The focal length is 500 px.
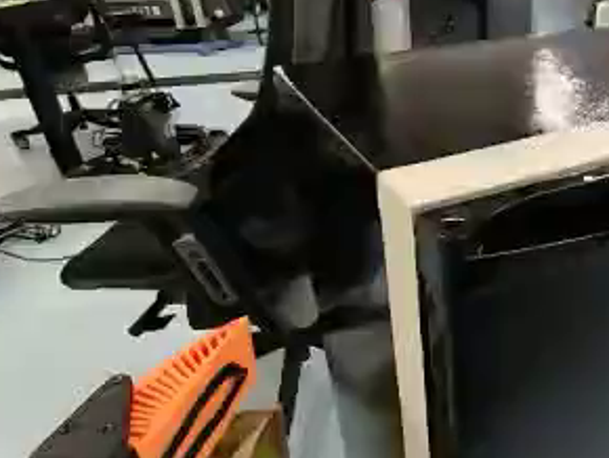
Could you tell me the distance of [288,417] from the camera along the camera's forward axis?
105.8 cm

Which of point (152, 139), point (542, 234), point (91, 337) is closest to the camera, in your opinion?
point (542, 234)

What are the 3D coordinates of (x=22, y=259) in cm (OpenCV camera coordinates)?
(-94.4, 10.4, 207.2)

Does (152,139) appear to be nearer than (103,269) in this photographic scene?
No

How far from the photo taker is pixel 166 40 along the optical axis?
19.987 feet

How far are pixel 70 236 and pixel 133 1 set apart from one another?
14.443 feet

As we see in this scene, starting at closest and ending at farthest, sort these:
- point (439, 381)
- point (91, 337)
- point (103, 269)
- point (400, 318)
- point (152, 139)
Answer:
1. point (439, 381)
2. point (400, 318)
3. point (103, 269)
4. point (91, 337)
5. point (152, 139)

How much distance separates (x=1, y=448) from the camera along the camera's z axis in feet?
4.232

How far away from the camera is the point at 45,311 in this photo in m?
1.747

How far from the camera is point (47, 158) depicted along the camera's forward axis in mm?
3098

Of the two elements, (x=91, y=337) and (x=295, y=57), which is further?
(x=91, y=337)

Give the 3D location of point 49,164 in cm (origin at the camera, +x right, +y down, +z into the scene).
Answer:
(-125.0, -33.1, 299.7)

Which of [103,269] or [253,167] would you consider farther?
[103,269]

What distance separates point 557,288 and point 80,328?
1595 millimetres

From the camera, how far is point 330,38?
790mm

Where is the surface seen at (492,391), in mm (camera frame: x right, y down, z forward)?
(100, 89, 257)

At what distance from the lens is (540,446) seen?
291mm

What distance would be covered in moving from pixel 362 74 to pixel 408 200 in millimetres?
279

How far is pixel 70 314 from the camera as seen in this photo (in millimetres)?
1710

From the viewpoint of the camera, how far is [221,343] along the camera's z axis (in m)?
0.171

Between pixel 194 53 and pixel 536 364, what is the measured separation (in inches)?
234.53

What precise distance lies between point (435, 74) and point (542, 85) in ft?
0.344
